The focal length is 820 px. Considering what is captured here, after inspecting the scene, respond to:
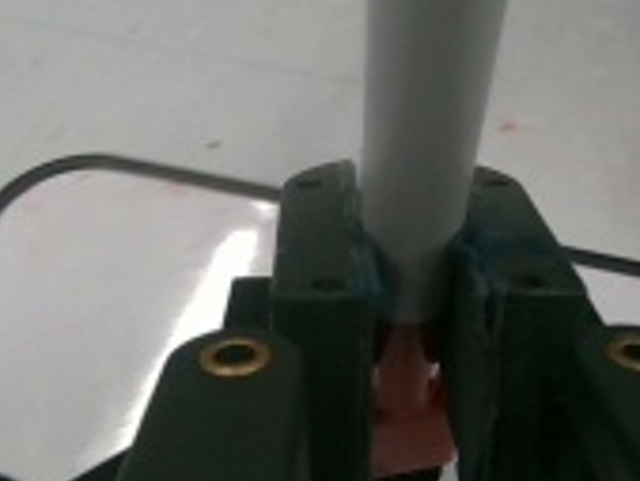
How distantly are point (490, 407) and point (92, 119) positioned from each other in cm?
12.5

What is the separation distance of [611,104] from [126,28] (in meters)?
0.11

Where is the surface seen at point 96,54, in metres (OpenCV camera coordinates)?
(-0.051, -0.042, 0.192)

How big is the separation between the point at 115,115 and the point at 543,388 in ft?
0.41

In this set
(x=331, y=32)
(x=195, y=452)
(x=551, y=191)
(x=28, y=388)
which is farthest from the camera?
(x=331, y=32)

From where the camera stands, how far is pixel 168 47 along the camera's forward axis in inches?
7.58

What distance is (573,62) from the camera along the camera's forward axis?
18.6 centimetres

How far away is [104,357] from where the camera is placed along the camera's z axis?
0.456 feet

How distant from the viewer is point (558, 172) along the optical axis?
16.5 cm

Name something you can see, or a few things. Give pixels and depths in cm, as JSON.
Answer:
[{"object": "white marker", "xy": [441, 43], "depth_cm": 7.4}]

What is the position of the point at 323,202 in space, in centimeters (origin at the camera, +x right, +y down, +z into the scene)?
(0.1, -0.5, 10.0)

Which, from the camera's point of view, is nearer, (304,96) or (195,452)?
(195,452)

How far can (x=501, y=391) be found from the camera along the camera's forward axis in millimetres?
79

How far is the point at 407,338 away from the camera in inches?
3.88

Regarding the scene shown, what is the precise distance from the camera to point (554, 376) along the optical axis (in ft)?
0.26

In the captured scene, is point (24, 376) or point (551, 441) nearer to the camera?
point (551, 441)

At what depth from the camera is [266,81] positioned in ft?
0.60

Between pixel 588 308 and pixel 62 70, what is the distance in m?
0.14
